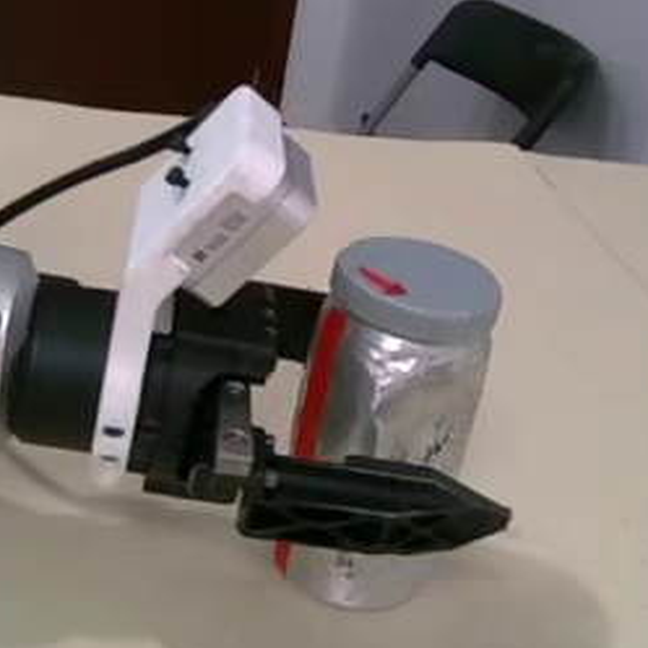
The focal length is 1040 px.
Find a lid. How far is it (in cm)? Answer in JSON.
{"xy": [417, 290], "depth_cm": 28.9}
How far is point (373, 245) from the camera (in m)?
0.31
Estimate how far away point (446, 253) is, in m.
0.31
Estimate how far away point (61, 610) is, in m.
0.30
